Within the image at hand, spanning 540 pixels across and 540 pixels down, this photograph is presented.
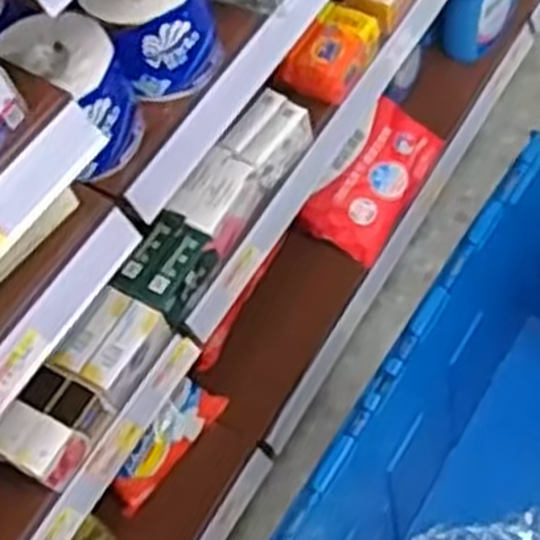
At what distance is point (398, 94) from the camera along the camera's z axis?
62.38 inches

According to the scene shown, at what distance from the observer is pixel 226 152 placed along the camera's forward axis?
1139 mm

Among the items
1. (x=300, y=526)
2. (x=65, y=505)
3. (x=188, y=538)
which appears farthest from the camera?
(x=188, y=538)

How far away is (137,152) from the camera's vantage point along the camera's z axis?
0.888m

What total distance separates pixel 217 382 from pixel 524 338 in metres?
0.524

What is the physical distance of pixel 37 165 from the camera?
707 millimetres

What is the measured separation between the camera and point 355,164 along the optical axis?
150.2 cm

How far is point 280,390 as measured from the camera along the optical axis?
1430mm

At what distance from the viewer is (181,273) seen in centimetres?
107.6

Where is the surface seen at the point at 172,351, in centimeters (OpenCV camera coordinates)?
(-10.5, 8.8, 110.2)

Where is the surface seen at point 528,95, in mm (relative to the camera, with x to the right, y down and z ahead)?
(505, -339, 1837)

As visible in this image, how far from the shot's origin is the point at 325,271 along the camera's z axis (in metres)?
1.488

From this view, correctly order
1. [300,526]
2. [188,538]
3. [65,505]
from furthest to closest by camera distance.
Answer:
[188,538] > [65,505] > [300,526]

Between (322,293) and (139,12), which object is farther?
(322,293)

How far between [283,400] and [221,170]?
16.91 inches

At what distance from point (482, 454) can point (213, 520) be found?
43.7cm

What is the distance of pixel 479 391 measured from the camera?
3.494 ft

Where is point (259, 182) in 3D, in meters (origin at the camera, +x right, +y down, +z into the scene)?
(-0.012, -0.104, 1.149)

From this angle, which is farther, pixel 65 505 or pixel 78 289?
pixel 65 505

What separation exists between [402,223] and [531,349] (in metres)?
0.487

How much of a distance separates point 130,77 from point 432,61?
89.0 centimetres

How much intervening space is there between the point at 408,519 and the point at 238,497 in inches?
15.98

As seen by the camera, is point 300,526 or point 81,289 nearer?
point 300,526
